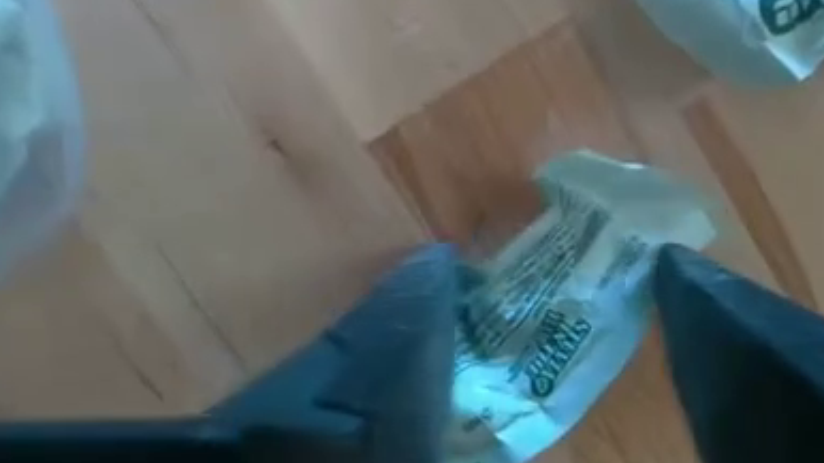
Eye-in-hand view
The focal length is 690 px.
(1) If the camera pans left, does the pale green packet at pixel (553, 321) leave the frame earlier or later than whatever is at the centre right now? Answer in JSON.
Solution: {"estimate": "earlier"}
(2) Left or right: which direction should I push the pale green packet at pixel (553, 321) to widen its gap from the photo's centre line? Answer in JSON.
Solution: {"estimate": "right"}
